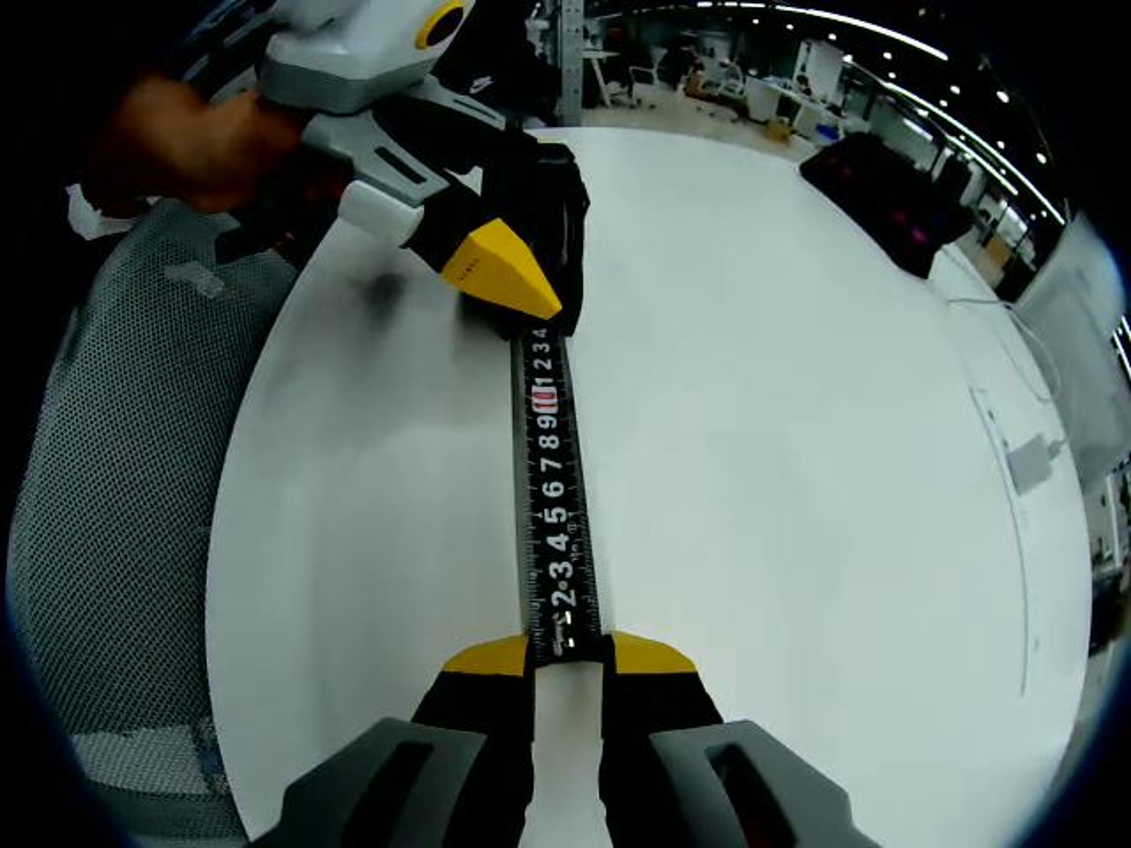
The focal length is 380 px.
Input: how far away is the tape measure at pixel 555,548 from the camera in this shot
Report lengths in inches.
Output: Approx. 4.8 inches.
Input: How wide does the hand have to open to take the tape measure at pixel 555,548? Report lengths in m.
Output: Approx. 0.023 meters.
